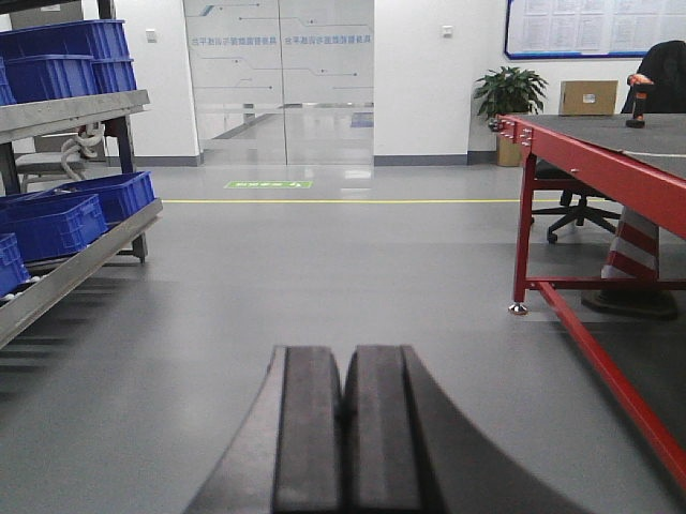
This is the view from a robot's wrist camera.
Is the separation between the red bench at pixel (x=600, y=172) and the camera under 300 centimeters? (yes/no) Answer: Yes.
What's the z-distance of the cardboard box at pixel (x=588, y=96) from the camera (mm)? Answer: The depth is 2393 millimeters.
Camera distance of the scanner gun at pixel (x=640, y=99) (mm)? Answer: Roughly 1870 millimeters.
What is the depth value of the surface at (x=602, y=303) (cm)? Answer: Its depth is about 222.6 centimeters.
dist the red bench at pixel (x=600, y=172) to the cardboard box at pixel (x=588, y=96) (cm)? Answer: About 110.5 centimeters.
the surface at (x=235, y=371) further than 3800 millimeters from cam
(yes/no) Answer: No.
